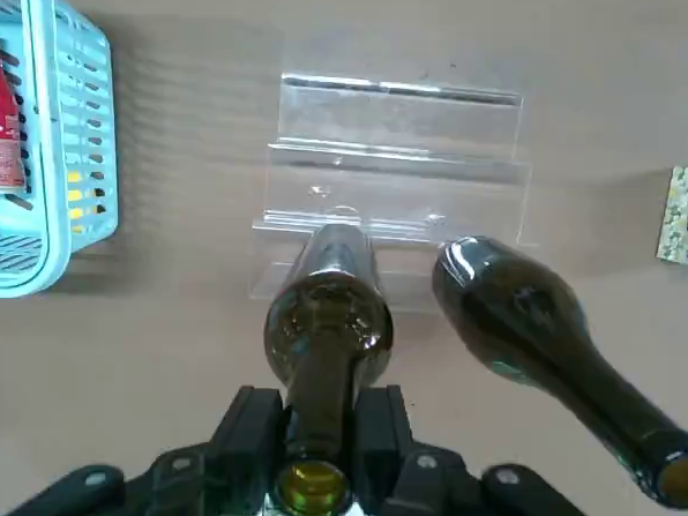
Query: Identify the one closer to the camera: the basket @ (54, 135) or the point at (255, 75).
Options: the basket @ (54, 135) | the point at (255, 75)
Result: the basket @ (54, 135)
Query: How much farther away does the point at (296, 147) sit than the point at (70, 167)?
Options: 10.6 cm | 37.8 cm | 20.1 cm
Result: 10.6 cm
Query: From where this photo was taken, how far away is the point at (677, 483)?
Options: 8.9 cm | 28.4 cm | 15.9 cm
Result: 15.9 cm
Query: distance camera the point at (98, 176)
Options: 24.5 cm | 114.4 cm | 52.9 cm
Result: 52.9 cm
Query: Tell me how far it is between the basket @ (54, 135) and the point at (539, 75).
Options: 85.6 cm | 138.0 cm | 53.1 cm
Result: 53.1 cm
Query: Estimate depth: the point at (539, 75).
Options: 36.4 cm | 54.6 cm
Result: 54.6 cm
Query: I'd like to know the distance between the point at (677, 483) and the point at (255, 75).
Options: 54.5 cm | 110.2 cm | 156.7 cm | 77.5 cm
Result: 54.5 cm
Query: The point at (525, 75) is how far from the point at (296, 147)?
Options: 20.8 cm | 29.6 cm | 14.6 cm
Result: 29.6 cm
